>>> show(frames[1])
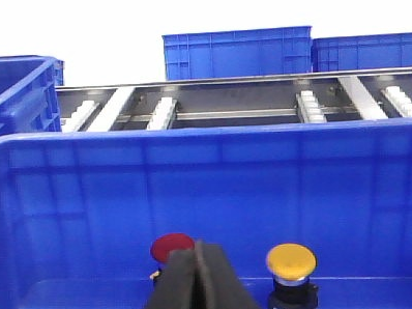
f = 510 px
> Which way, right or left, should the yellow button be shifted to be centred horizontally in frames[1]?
left
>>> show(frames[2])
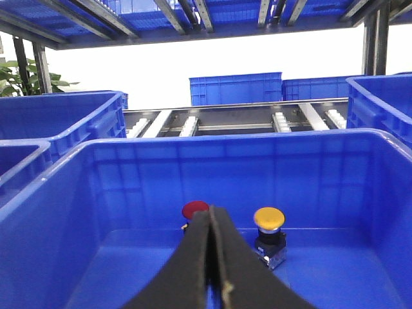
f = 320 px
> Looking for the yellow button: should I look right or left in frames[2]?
right
